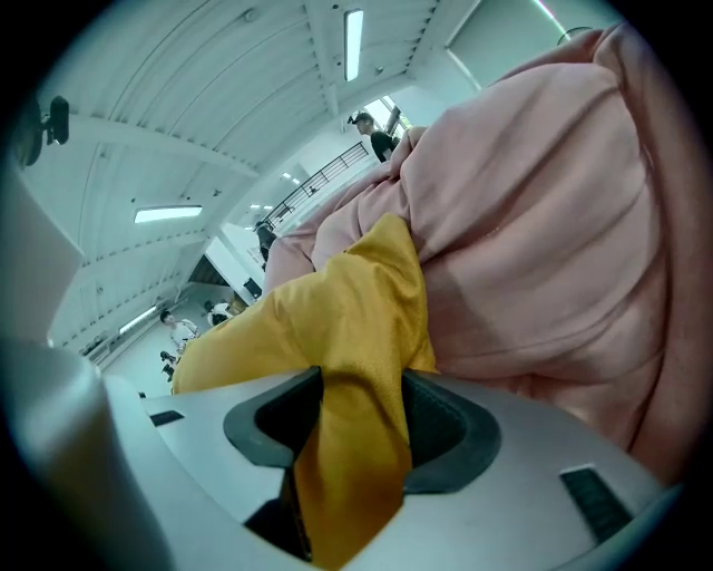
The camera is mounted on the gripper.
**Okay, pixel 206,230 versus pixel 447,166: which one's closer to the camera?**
Pixel 447,166

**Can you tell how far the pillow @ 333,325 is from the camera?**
9.6 cm

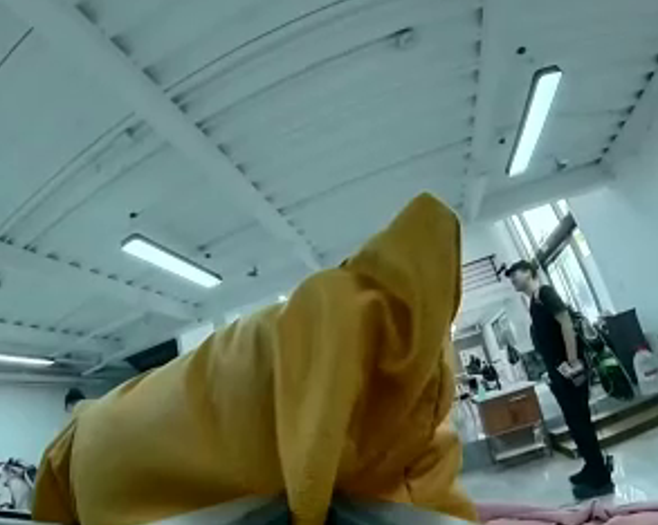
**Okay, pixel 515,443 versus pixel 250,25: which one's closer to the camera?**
Pixel 250,25

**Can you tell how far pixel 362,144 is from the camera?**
271.1 cm

